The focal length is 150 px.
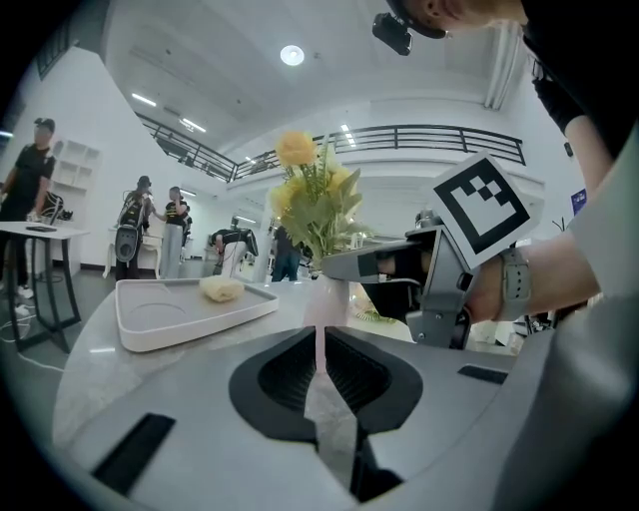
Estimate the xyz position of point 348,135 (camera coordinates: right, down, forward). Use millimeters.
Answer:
(586, -2542, 2660)

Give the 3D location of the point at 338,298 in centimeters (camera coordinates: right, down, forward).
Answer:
(1.9, 4.7, 15.8)

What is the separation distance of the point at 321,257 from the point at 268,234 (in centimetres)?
311.7

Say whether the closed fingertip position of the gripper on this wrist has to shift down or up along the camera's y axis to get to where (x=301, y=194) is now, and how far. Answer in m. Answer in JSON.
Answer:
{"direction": "up", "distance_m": 0.130}

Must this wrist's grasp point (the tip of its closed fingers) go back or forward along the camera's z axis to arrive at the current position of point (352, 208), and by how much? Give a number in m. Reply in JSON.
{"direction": "forward", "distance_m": 0.072}

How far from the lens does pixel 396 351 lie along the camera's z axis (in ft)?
0.211

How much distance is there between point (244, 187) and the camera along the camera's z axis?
11.899ft

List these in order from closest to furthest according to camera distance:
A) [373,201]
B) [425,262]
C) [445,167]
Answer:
1. [425,262]
2. [445,167]
3. [373,201]

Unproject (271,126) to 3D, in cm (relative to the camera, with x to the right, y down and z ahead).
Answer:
(-148.8, -385.0, 354.8)

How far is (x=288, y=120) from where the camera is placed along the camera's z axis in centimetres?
333.0

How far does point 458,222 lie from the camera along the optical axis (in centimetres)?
7.2

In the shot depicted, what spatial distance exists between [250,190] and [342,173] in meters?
4.109

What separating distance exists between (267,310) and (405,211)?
409.4cm

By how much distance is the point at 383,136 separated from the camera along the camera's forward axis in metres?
2.349

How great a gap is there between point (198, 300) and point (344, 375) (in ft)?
1.022

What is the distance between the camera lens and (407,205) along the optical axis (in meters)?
3.287

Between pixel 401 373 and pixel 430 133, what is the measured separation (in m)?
3.543

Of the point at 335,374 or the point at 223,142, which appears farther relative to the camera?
the point at 223,142

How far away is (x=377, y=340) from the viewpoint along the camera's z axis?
3.08 inches

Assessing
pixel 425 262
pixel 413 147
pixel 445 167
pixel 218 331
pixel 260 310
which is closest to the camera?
pixel 425 262

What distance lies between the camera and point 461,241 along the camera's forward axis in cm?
7.1

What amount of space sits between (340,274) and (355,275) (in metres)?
0.017

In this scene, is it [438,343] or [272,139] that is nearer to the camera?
[438,343]

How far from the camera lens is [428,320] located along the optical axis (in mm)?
97

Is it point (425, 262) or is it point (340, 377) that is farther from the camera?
point (425, 262)

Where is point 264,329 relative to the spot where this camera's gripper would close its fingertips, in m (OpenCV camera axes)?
(-0.107, 0.077, 0.128)

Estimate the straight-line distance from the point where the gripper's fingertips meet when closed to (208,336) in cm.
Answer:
19.3
